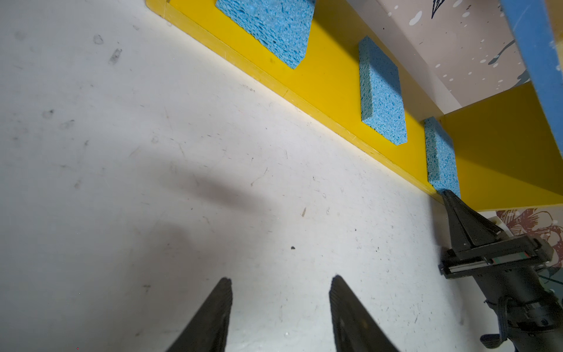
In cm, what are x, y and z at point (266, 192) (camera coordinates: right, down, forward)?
(-1.0, 1.5, 15.1)

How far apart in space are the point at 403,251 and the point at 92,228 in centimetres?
28.6

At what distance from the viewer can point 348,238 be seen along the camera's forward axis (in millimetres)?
190

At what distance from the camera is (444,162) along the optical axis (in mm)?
313

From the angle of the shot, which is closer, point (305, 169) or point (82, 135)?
point (82, 135)

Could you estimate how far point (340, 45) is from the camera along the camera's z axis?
24.0 cm

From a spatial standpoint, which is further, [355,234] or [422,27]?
[422,27]

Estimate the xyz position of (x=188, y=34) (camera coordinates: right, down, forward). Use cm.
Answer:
(-6.7, -9.3, 14.3)

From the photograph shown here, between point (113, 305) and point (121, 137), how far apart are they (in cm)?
7.8

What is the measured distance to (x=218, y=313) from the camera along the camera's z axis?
0.241 feet

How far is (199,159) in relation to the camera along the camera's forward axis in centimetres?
12.8

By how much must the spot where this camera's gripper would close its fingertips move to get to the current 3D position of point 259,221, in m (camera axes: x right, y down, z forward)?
(-0.015, -0.017, 0.047)

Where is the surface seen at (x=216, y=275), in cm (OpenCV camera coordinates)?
(-3.8, 5.8, 11.9)

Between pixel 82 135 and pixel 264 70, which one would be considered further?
pixel 264 70

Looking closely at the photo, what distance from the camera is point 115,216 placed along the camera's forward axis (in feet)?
0.325

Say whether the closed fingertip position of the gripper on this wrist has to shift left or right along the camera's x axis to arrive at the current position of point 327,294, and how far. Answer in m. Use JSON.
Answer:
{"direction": "right", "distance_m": 0.039}

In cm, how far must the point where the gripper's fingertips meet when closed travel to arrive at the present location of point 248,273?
4.2

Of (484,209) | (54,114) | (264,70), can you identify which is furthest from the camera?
(484,209)

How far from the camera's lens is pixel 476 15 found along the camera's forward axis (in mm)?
431

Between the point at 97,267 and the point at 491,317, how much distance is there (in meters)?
0.563

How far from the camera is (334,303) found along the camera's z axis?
0.290ft

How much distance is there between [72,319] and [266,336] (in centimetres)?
9.9

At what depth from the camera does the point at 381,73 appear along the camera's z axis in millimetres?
255

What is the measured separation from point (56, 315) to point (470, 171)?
0.526m

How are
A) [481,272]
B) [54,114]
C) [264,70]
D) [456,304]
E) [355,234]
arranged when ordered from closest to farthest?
[54,114]
[264,70]
[355,234]
[481,272]
[456,304]

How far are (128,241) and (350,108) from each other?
0.220m

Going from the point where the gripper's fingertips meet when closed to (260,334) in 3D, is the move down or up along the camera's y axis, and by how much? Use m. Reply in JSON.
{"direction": "down", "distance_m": 0.046}
